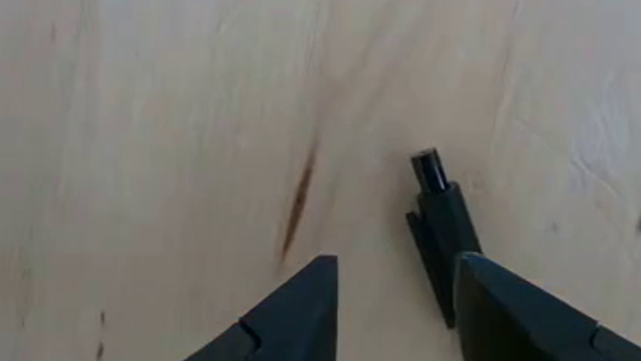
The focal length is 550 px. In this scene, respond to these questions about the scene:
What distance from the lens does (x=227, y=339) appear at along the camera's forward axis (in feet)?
0.229

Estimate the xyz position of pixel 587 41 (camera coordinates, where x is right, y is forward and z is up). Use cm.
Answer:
(7.3, 14.9, 3.8)

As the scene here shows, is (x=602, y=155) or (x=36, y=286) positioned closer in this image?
(x=36, y=286)

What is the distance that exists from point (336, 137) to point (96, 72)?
0.057 m

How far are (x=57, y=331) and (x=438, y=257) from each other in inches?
3.61

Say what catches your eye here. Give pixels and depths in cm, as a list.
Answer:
- black pen (437, 232): 13.8 cm

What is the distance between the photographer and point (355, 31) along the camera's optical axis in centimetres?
13.6

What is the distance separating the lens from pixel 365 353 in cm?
14.0

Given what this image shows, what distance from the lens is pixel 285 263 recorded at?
5.30 inches

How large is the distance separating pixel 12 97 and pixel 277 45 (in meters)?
0.060

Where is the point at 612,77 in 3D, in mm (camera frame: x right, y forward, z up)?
(81, 151, 29)

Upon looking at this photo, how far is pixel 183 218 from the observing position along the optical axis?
5.08 inches

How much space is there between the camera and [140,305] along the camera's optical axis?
0.419 feet

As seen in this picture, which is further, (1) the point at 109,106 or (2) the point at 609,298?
(2) the point at 609,298

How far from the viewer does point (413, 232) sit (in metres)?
0.140

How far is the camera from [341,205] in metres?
0.137

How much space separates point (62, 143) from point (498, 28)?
0.363ft
